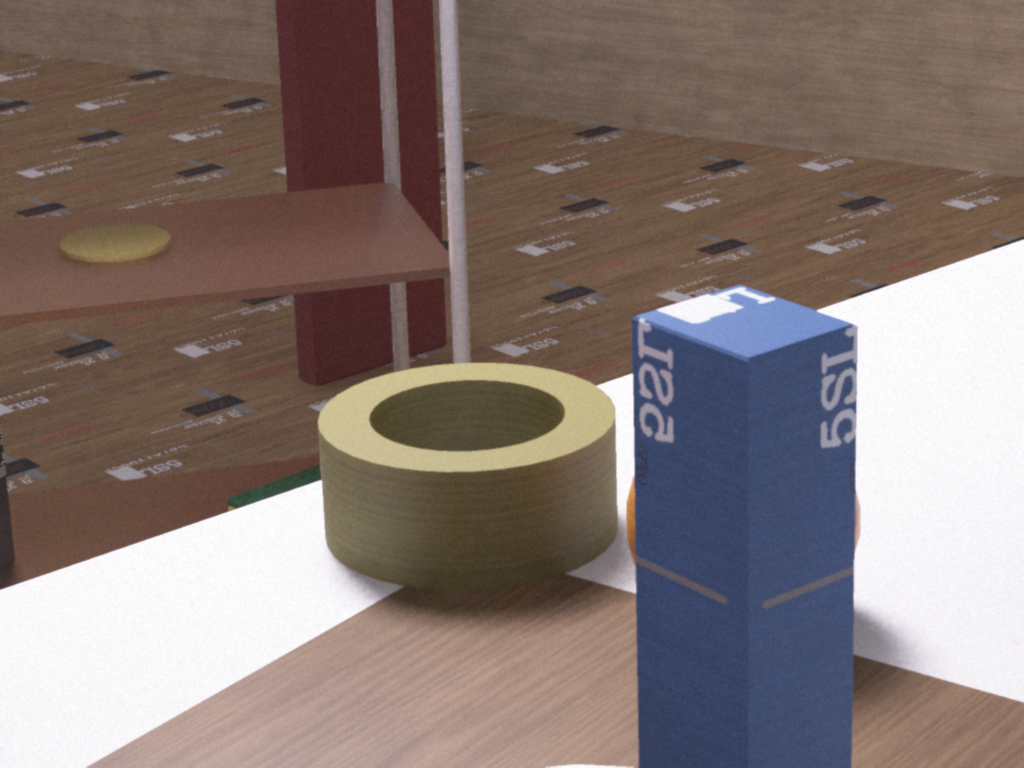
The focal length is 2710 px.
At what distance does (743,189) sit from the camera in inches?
152.88

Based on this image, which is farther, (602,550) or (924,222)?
(924,222)

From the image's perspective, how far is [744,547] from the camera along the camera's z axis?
28.16 inches

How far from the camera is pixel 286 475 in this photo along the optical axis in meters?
2.289

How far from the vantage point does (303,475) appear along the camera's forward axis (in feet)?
7.281

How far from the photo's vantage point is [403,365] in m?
2.312

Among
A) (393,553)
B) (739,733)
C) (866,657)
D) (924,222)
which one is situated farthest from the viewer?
(924,222)

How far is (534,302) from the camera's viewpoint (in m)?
3.445

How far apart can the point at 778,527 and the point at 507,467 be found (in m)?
0.287

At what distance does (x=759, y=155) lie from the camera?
13.272ft

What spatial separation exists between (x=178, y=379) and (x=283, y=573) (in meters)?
2.213

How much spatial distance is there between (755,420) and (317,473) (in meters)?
1.537

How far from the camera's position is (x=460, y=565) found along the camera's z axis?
1008 millimetres

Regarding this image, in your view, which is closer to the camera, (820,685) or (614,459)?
(820,685)

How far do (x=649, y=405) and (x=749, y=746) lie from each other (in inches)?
3.80

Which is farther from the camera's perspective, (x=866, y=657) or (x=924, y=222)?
(x=924, y=222)

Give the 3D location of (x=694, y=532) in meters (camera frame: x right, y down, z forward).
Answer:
(0.049, 0.040, 0.731)

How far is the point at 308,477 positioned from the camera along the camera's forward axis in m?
2.215

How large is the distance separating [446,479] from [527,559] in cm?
4.5

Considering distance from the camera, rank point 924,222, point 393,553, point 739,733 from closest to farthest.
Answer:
point 739,733
point 393,553
point 924,222

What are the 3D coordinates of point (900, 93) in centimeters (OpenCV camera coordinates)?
(56.7, -42.4, 395.3)

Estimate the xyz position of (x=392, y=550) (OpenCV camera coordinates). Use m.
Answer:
(-0.045, 0.062, 1.014)

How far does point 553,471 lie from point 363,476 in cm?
7.1
